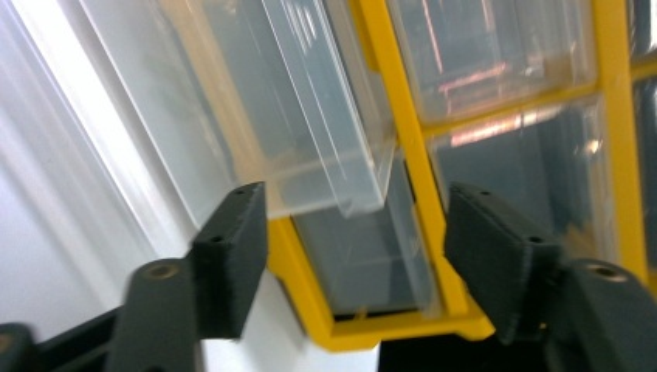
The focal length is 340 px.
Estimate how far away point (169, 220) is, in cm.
15.8
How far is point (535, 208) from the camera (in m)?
0.190
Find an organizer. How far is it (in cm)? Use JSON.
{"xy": [236, 79], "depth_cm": 19.4}
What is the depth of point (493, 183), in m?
0.188
